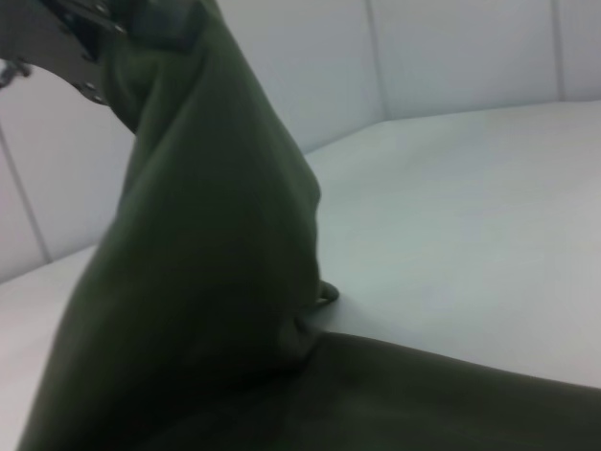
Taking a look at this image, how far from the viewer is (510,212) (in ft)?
1.857

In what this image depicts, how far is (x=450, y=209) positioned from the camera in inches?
24.35

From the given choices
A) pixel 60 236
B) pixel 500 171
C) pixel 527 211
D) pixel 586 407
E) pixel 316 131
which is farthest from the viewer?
pixel 316 131

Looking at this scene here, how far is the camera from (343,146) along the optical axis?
1115 mm

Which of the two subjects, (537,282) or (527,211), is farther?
(527,211)

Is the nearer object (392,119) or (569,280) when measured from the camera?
(569,280)

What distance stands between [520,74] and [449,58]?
0.147 m

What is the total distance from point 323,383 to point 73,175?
630 millimetres

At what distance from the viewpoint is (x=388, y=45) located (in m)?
1.207

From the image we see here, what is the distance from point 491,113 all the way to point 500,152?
294 millimetres

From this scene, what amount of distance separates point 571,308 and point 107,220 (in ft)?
2.300

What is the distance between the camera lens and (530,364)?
325mm

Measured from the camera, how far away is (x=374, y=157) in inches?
37.96

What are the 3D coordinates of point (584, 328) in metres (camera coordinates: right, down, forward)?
(0.168, 0.061, 0.346)

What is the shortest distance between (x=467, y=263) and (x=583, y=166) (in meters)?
0.267

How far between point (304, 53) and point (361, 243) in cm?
64.4

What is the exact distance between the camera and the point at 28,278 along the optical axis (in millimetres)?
769

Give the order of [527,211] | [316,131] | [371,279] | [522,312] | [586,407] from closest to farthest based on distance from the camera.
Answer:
[586,407]
[522,312]
[371,279]
[527,211]
[316,131]

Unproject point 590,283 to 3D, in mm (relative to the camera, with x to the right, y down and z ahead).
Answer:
(197, 40, 396)

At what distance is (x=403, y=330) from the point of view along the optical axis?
15.56 inches

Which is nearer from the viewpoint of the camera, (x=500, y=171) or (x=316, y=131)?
(x=500, y=171)

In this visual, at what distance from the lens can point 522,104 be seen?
41.23 inches

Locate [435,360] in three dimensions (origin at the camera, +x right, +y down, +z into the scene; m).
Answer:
(0.079, 0.079, 0.340)
